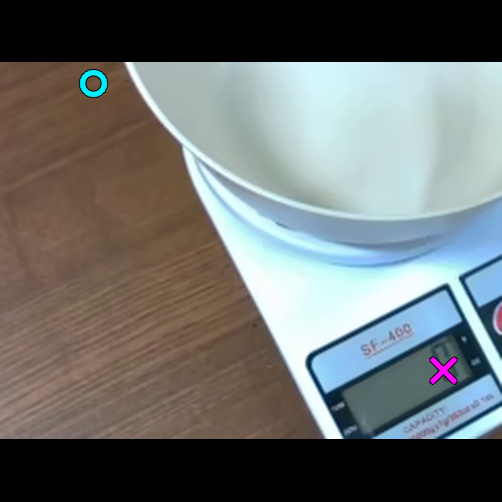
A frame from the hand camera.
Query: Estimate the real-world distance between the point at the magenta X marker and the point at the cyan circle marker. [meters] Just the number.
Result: 0.212
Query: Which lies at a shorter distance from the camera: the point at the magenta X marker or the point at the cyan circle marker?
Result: point at the magenta X marker
